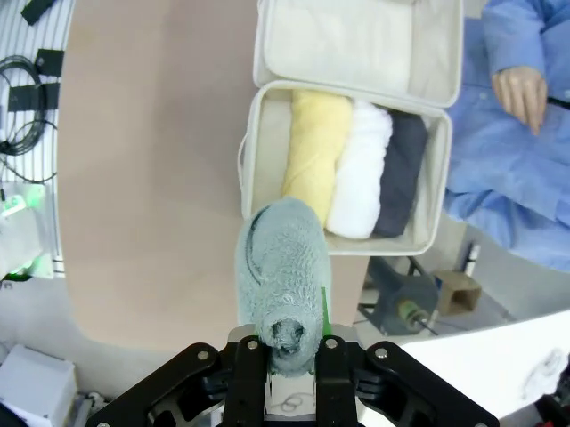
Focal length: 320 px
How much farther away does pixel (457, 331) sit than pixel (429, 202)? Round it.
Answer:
44 inches.
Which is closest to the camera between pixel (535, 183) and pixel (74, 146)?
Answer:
Pixel (535, 183).
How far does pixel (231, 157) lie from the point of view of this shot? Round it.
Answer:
20 inches.
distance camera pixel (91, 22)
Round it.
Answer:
16 inches.
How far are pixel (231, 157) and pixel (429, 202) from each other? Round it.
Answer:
13 inches.
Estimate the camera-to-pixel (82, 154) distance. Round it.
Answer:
18 inches.
